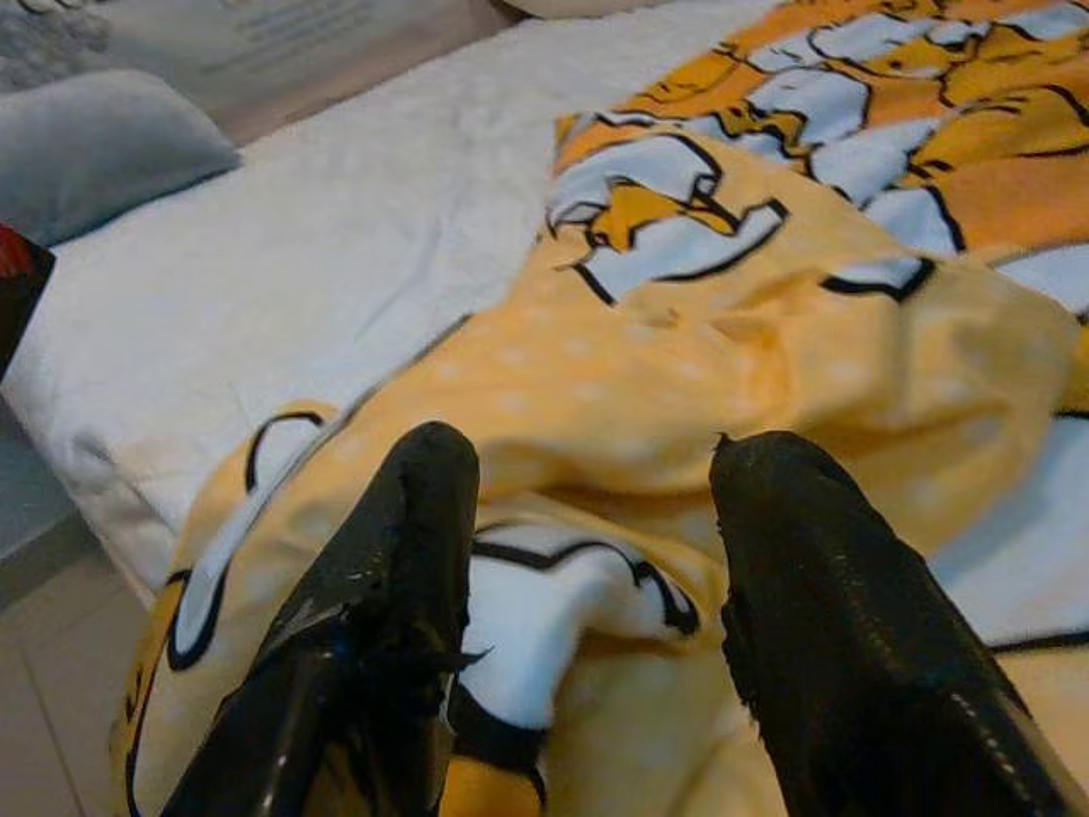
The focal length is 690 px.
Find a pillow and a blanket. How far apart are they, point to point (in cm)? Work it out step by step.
Pillow: at (99, 143), depth ~ 91.9 cm
Blanket: at (776, 237), depth ~ 33.2 cm
Gap in the image plane ~ 75.3 cm
Depth gap = 91.9 - 33.2 = 58.7 cm
Distance = sqrt(gap in the image plane**2 + depth gap**2) = sqrt(75.3**2 + 58.7**2) = 95.5 cm
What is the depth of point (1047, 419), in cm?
23.1
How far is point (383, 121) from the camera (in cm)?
104.3
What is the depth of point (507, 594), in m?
0.16
